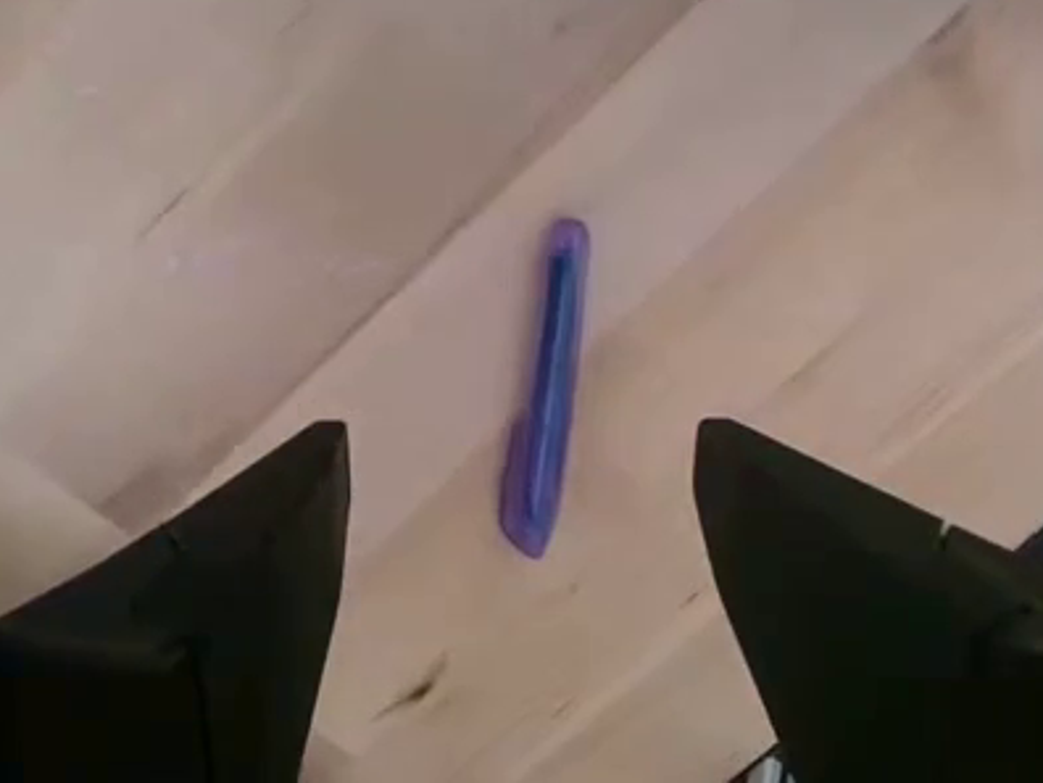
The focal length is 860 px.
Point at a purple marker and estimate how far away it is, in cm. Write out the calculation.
Position in the image: (543, 386)
Opposite edges: (521, 553), (572, 219)
Span in pixels = √((572 − 521)² + (553 − 219)²) = 338 px
True span ≈ 9.1 cm
Distance from the camera = focal length × true span / span in pixels = 860 × 9.1 / 338 = 23.2 cm
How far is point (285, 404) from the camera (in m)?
0.212
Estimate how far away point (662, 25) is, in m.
0.193
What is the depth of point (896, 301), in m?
0.229
